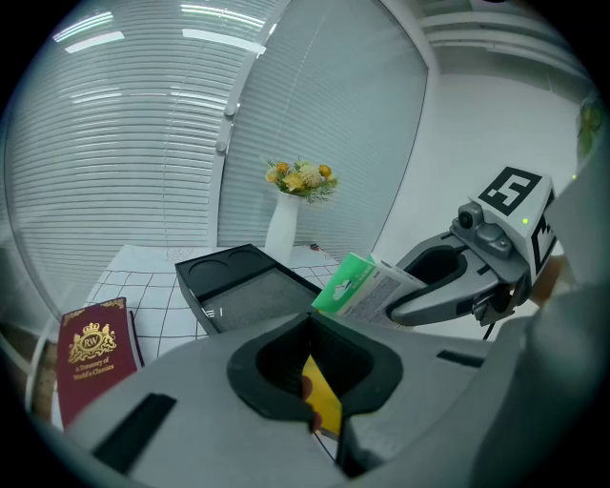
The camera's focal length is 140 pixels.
Operator: Quick one: depth of the spot at pixel (367,137)?
(A) 830 mm (B) 590 mm (C) 419 mm (D) 298 mm
Robot: B
Operator: What's the straight distance from the spot at pixel (415,293) over to the spot at pixel (263,158)?
(A) 1033 mm (B) 530 mm
Robot: B
Operator: The spot at pixel (190,193) — depth?
(A) 209 mm (B) 1143 mm (C) 648 mm (D) 368 mm
Robot: D
